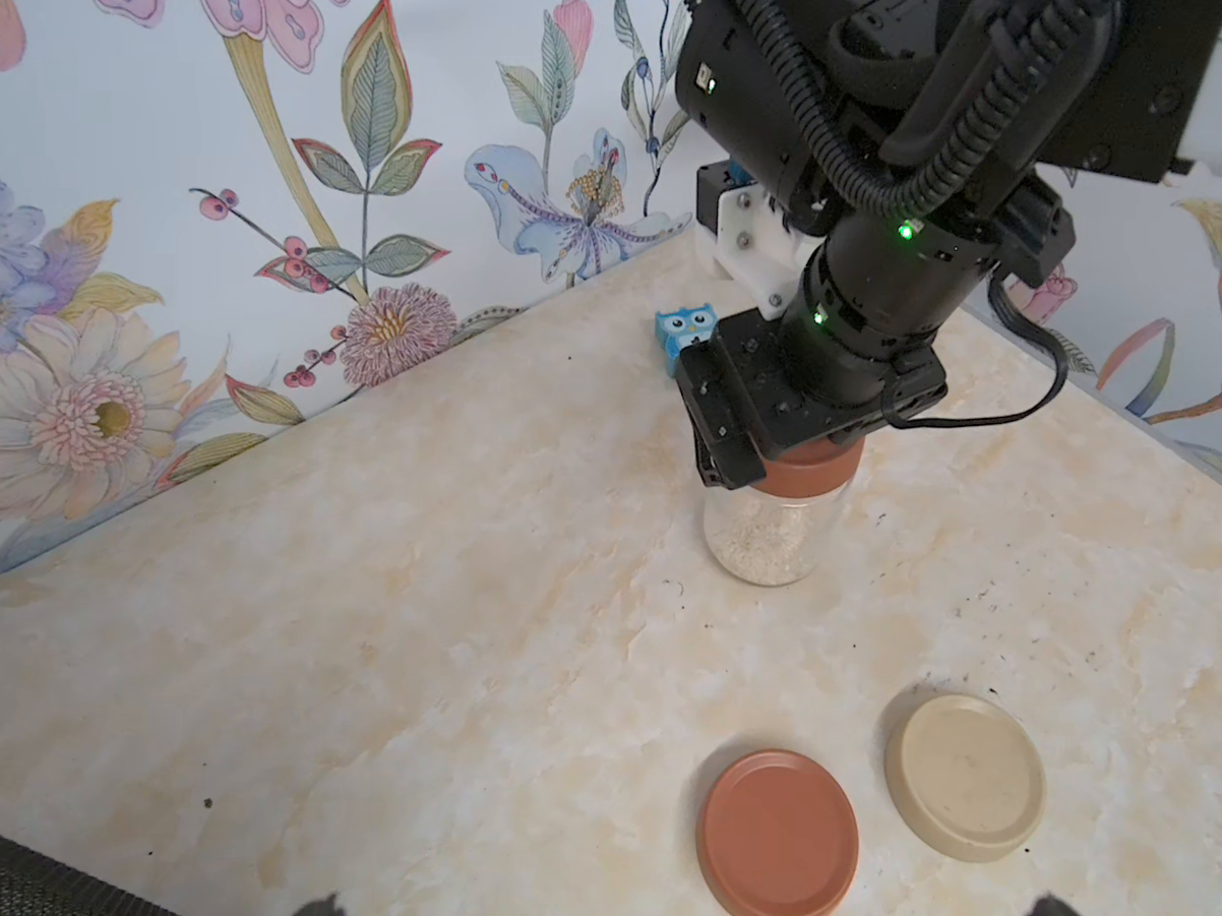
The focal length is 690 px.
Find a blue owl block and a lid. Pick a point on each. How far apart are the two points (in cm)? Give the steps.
Blue owl block: pixel (692, 318), depth: about 55.3 cm
Lid: pixel (774, 827), depth: about 35.1 cm
Gap across the image: about 31.2 cm
Depth gap = 55.3 - 35.1 = 20.2 cm
Total distance = sqrt(gap across the image^2 + depth gap^2) = sqrt(31.2^2 + 20.2^2) = 37.2 cm
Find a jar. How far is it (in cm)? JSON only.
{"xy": [768, 526], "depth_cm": 39.1}
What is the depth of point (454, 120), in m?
0.44
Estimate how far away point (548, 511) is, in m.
0.46
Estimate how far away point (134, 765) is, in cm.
36.4
